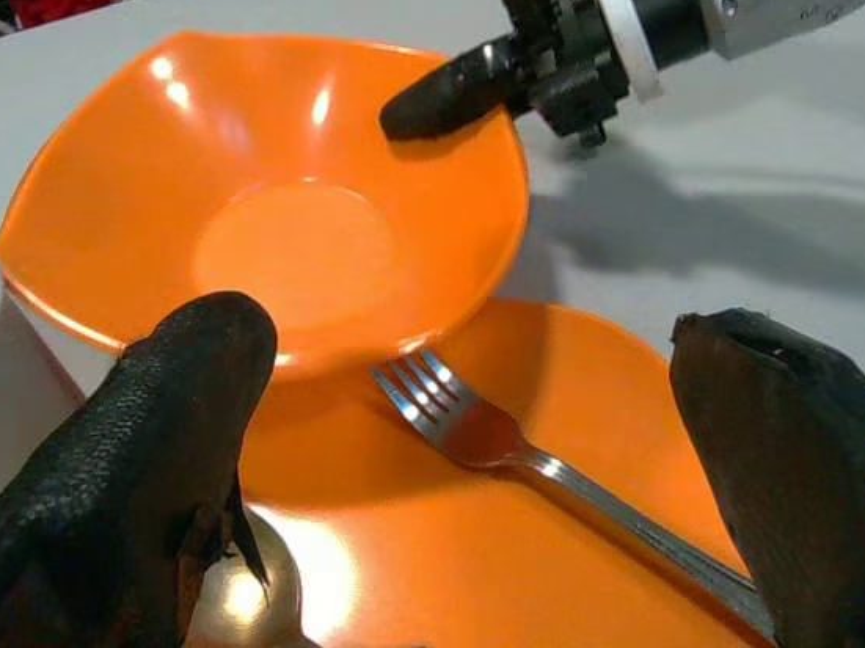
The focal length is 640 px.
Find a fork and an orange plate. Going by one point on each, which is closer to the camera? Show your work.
Fork: at (462, 424), depth ≈ 23.3 cm
Orange plate: at (231, 162), depth ≈ 31.0 cm
Comparison: 23.3 < 31.0
Closer: fork
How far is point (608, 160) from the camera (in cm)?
35.3
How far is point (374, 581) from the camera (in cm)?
20.6
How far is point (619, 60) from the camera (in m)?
0.235
